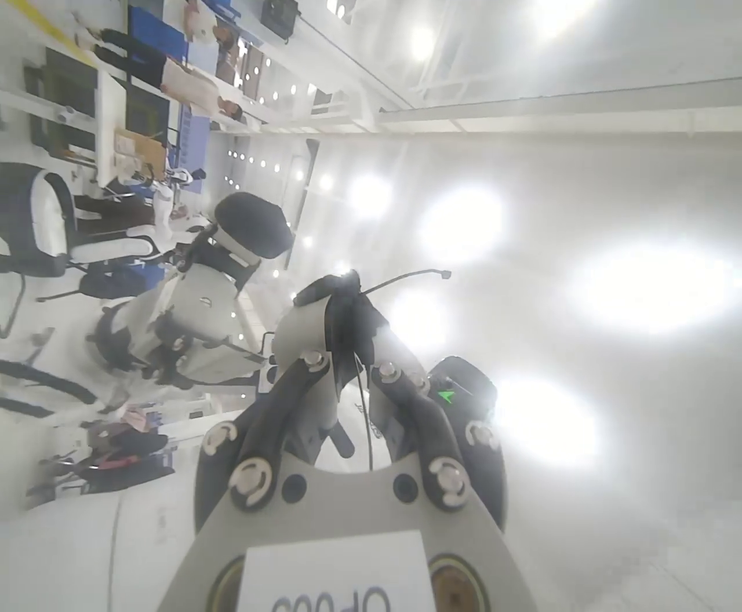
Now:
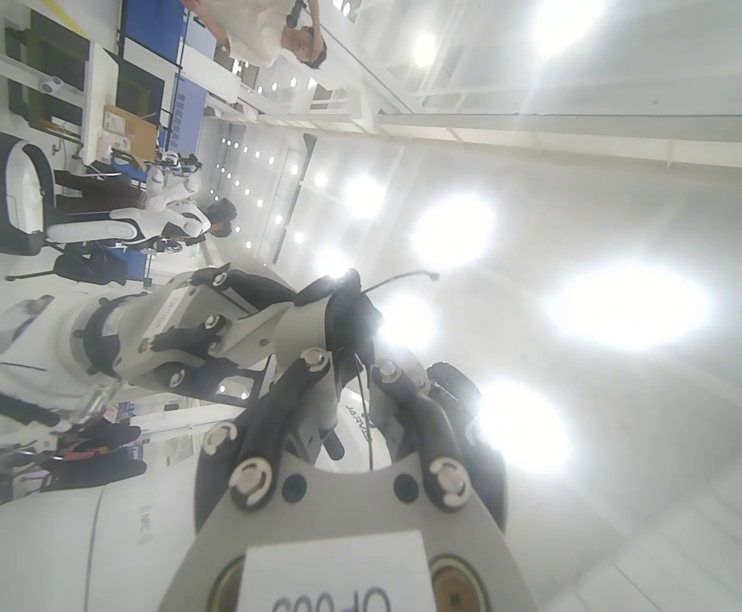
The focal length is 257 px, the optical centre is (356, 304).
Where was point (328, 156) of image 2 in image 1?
[332, 159]
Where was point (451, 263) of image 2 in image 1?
[462, 257]
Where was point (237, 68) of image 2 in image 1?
[239, 81]
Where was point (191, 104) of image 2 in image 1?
[197, 121]
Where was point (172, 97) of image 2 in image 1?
[178, 116]
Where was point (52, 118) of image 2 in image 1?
[69, 146]
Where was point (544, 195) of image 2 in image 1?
[555, 178]
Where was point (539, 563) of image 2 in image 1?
[575, 561]
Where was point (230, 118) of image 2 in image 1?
[235, 131]
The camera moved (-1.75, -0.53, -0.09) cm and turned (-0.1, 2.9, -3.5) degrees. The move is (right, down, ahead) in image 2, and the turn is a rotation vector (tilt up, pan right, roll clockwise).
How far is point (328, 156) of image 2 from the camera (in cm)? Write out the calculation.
Match in image 1: (332, 159)
Lens distortion: small
Without the rotation = (332, 159) rotated by (0.1, -2.9, 3.5) degrees = (328, 156)
Disparity in x = 328 - 328 = 0 px, too small to triangulate
Depth by eye: about 565.6 cm
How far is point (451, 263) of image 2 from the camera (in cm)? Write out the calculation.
Match in image 1: (462, 257)
Lens distortion: small
Without the rotation = (462, 257) rotated by (0.1, -2.9, 3.5) degrees = (450, 263)
Disparity in x = 450 - 451 = -1 px, too small to triangulate
Depth by eye: about 374.7 cm
